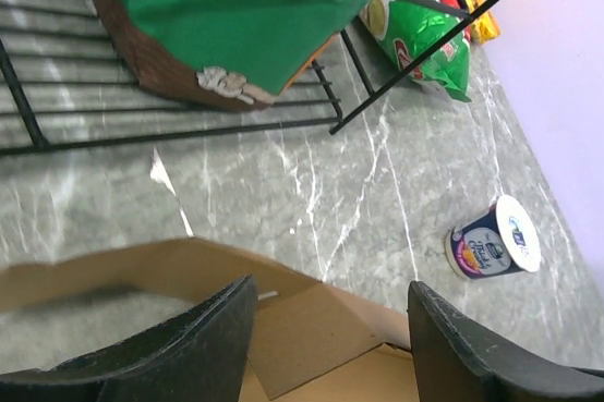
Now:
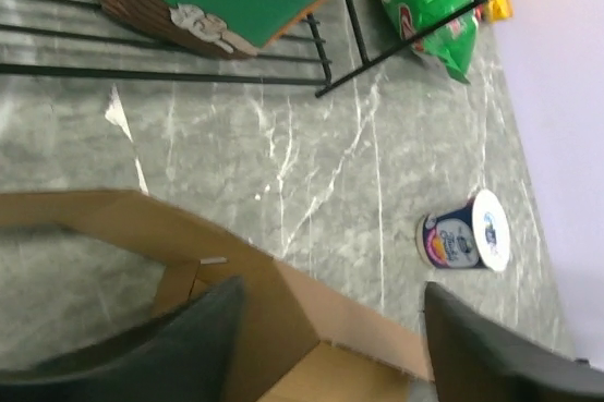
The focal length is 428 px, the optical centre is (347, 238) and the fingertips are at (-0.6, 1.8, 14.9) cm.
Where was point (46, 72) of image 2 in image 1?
[98, 145]
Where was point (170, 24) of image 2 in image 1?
[197, 87]
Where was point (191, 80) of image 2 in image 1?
[218, 134]
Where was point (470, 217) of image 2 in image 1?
[495, 221]
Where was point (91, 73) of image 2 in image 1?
[134, 140]
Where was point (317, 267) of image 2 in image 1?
[357, 290]
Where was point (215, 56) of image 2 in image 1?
[237, 110]
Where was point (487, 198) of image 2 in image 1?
[508, 202]
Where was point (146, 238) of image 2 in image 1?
[202, 283]
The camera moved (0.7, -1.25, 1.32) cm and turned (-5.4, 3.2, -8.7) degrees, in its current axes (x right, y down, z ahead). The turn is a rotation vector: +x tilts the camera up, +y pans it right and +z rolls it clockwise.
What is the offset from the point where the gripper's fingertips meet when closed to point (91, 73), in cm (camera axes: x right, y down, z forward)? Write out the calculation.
Same point in image 1: (134, 140)
Lens distortion: small, but the shift is too small to rely on once the turn is undone
Depth by eye ≈ 19.8 cm
Right of the camera ≈ -12.0 cm
Down from the camera ≈ -7.7 cm
From the fingertips = (right, down, depth) − fingertips = (-12.0, -7.7, 19.8) − (-0.6, 1.8, 14.9) = (-11.4, -9.5, 4.9) cm
Is that point where the fingertips would close? no
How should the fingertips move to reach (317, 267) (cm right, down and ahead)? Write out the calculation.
Same point in image 1: (357, 290)
Lens distortion: small
With the camera's turn undone = (357, 290) rotated by (5.4, -3.2, 8.7) degrees = (328, 249)
Parallax in y = 249 − 267 = -18 px
Pixels from centre = 249 − 238 = 11 px
Depth = (focal length × move down − pixels from centre × move ahead) / parallax = (428 × (-1.25) − 11 × 1.32) / (-18) = (-535 − 14.52) / (-18) = -549.52 / (-18) = 30.5 cm
Right of the camera = (x − centre x) × depth / focal length = (317 − 347) × 30.5 / 428 = -2.1 cm
Down from the camera = (y − centre y) × depth / focal length = (267 − 238) × 30.5 / 428 = 2.1 cm
From the fingertips = (right, down, depth) − fingertips = (-2.1, 2.1, 30.5) − (-0.6, 1.8, 14.9) = (-1.5, 0.3, 15.6) cm
Is that point where the fingertips would close? no
